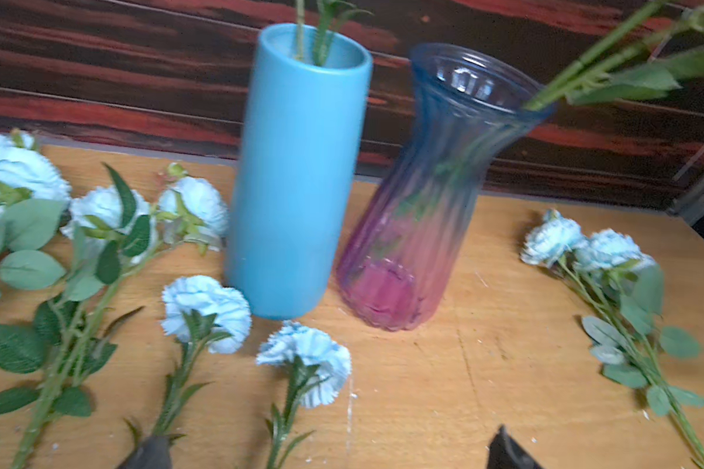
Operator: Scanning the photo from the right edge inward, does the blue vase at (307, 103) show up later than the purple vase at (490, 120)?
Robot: yes
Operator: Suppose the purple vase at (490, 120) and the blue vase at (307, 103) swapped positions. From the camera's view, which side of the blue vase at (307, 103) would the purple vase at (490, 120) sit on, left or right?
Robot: left
